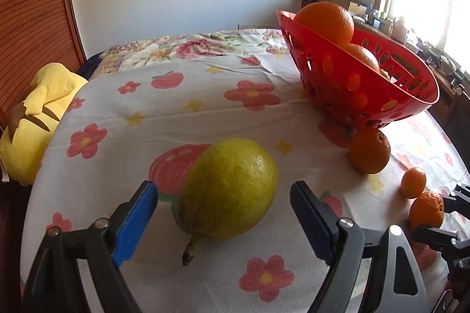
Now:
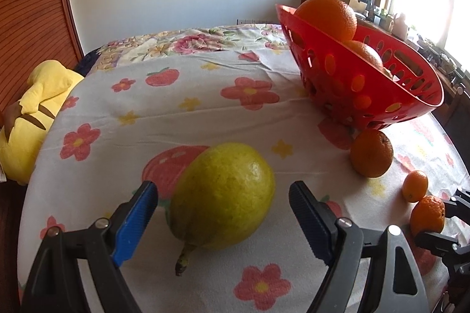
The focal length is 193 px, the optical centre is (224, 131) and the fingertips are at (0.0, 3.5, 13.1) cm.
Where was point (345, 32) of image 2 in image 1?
[342, 35]
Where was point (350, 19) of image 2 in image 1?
[347, 23]
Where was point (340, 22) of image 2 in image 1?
[337, 26]
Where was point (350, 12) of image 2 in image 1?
[347, 17]
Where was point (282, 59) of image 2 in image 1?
[282, 63]
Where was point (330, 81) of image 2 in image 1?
[328, 83]
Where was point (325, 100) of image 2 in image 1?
[325, 101]
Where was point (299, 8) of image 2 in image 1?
[299, 14]
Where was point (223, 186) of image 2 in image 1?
[231, 174]
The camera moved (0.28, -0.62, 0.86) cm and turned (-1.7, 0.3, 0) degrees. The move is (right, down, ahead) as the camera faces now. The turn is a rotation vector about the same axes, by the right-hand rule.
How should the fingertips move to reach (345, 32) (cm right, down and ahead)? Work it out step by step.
In image 1: (342, 35)
Lens distortion: too large to triangulate
Depth ≈ 17.2 cm
Right of the camera ≈ 14.2 cm
Down from the camera ≈ -11.8 cm
From the fingertips = (right, down, depth) − fingertips = (14.2, -11.8, 17.2) − (0.0, 3.5, 13.1) = (14.2, -15.3, 4.1) cm
Would the fingertips close on that exact spot? no
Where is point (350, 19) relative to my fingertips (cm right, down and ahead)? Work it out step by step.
In image 1: (347, 23)
Lens distortion: too large to triangulate
Depth ≈ 16.7 cm
Right of the camera ≈ 15.3 cm
Down from the camera ≈ -13.7 cm
From the fingertips = (right, down, depth) − fingertips = (15.3, -13.7, 16.7) − (0.0, 3.5, 13.1) = (15.3, -17.2, 3.6) cm
Would the fingertips close on that exact spot? no
